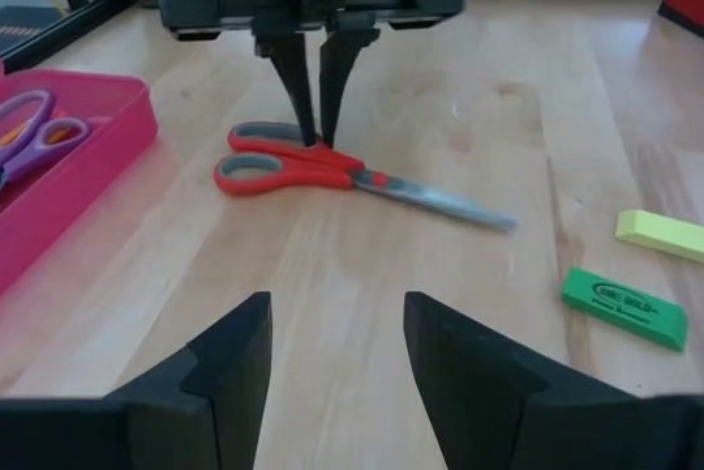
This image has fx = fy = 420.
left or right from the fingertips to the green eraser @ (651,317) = right
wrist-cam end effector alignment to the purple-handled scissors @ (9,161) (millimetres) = left: 214, up: 7
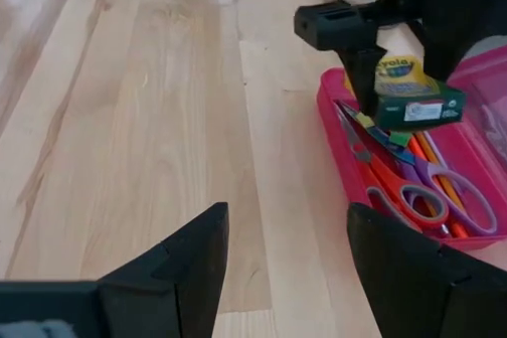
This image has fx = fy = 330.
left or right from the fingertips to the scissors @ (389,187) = right
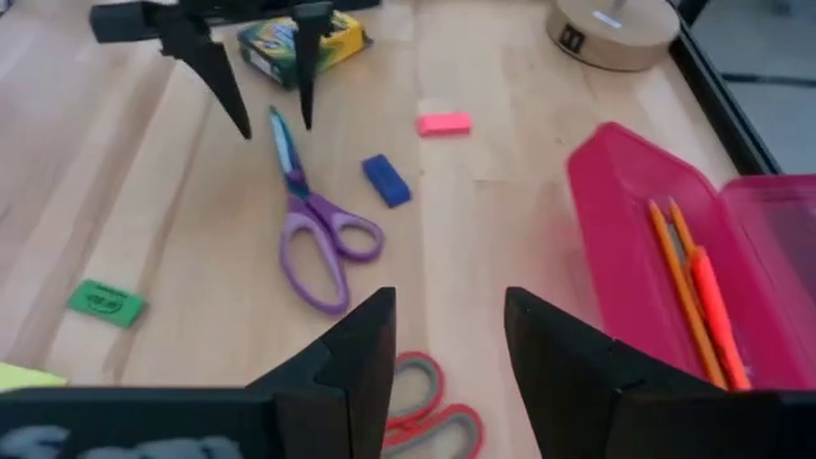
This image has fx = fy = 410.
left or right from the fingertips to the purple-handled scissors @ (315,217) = left
